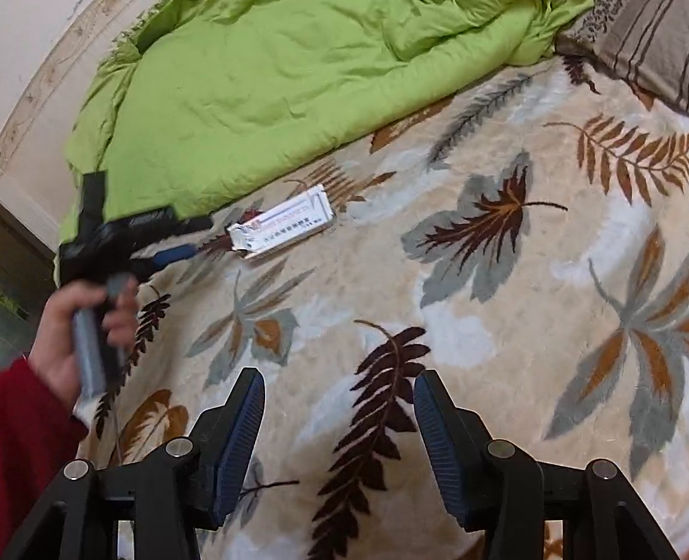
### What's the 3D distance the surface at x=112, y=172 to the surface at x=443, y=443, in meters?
Just about 0.770 meters.

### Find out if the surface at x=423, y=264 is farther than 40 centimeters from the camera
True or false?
False

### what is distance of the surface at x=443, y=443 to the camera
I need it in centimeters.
I'd estimate 8.5 centimeters.

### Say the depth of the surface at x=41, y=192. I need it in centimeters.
95.5 centimeters from the camera.

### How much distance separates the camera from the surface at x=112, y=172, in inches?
It's about 24.1 inches away.

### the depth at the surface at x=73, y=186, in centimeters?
97.3 centimeters or so.

